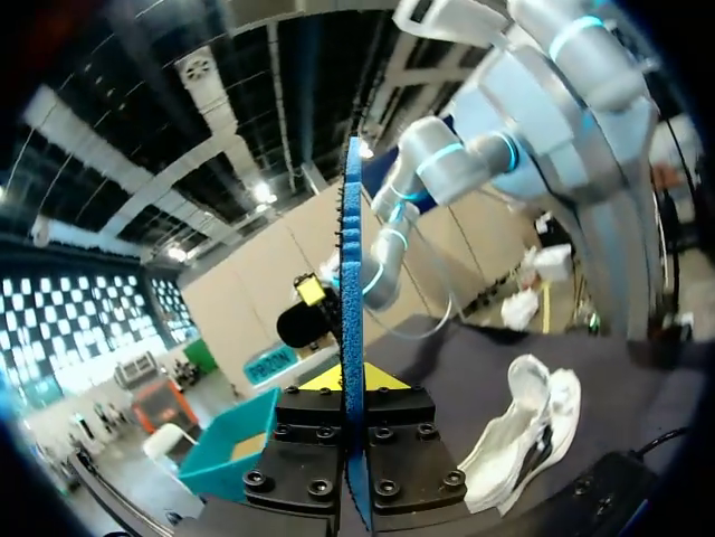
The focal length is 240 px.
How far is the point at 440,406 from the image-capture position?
44.1 cm

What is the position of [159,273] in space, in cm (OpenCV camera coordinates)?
(-707.9, -2.4, 635.1)

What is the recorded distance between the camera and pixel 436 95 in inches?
216.51

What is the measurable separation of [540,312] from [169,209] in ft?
23.468

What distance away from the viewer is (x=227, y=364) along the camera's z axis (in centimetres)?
228.6

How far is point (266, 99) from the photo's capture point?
3800 millimetres

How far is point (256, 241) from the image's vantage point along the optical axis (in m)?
2.294

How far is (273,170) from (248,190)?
3.070 ft

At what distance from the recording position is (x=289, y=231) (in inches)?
89.75

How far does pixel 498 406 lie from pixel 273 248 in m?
2.313

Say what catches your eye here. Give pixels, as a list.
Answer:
- shoe (526, 431)
- thin ridged strip (354, 324)

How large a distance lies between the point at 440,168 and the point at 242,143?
5.573m

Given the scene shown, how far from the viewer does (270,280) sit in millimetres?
2321

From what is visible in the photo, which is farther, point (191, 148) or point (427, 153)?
point (191, 148)

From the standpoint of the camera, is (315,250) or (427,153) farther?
(315,250)

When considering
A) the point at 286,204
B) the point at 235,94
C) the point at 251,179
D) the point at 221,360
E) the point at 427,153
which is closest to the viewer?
the point at 427,153

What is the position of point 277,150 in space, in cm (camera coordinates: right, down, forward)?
(-212.6, -337.2, 557.4)

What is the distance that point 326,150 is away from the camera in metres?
6.510
